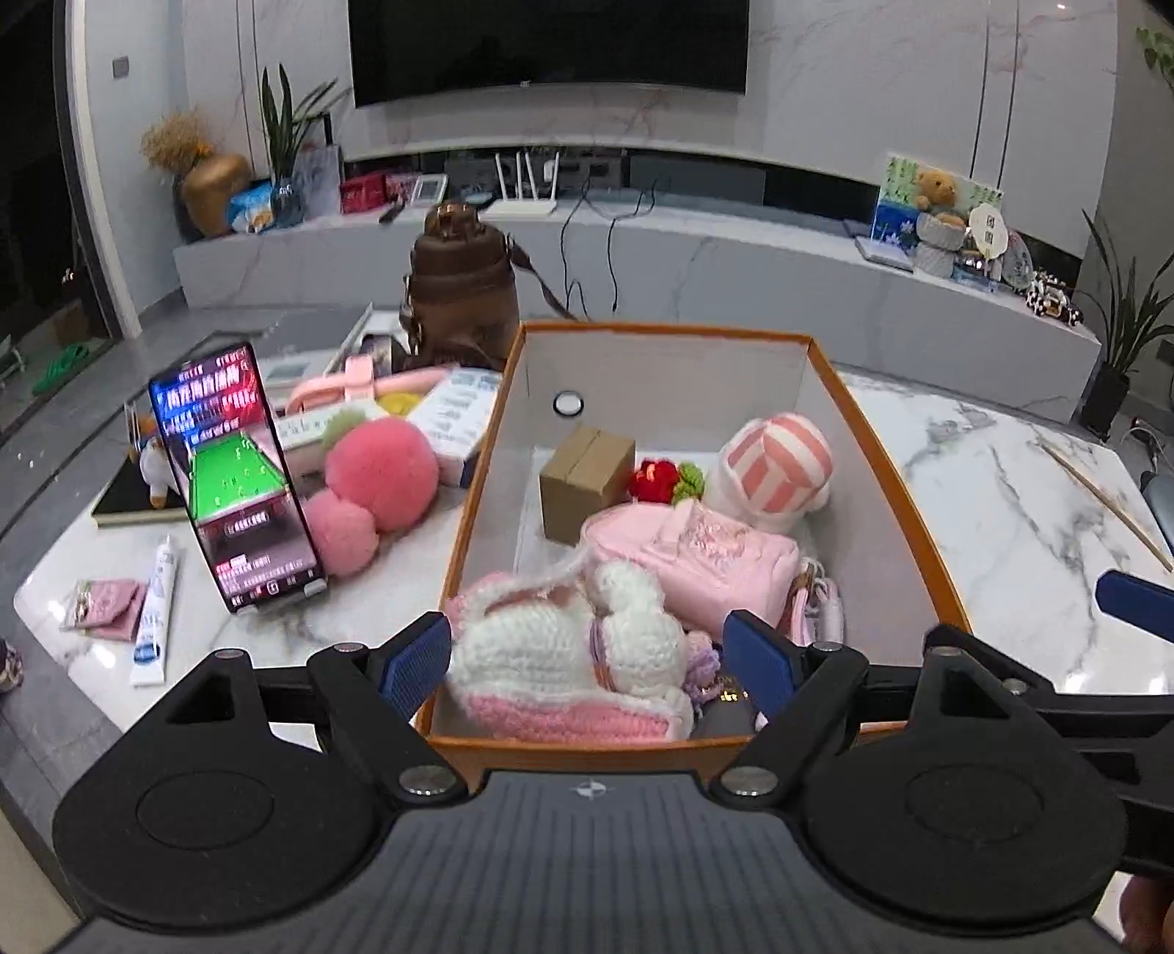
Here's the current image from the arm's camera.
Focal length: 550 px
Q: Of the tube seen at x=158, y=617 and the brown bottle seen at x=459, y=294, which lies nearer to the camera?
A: The tube, I think.
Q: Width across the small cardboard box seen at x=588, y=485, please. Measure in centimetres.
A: 5.6 cm
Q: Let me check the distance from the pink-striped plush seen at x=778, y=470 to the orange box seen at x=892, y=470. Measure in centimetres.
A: It's about 6.3 cm.
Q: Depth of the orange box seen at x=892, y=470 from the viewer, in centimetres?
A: About 25.6 cm.
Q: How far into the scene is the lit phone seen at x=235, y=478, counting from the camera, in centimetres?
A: The depth is 28.2 cm.
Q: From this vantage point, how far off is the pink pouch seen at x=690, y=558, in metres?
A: I'd say 0.274 m.
